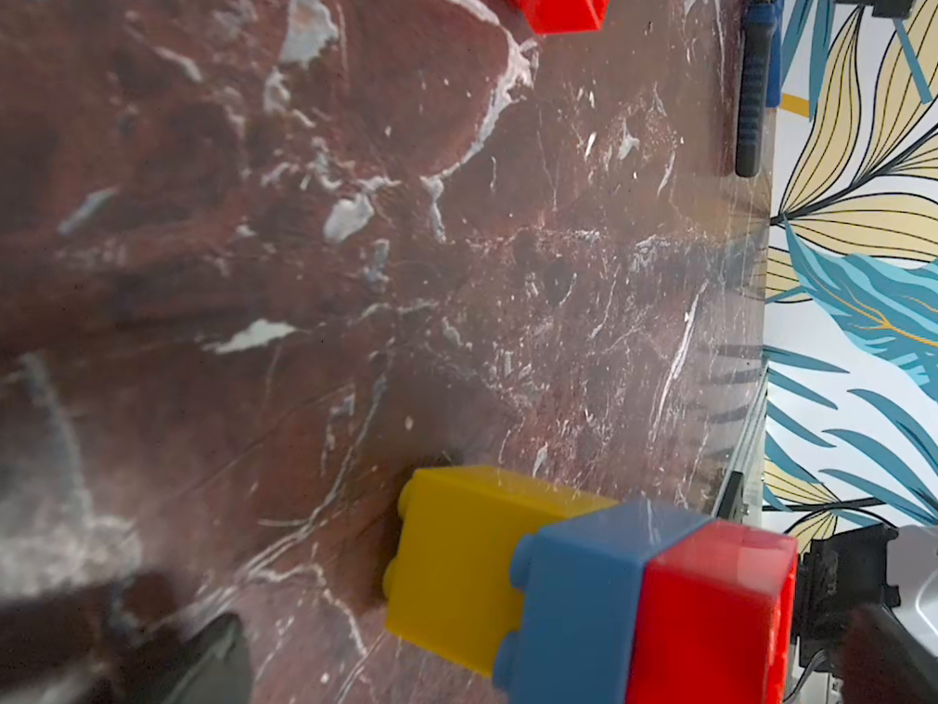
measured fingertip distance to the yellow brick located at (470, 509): 4 cm
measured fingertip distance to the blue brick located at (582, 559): 1 cm
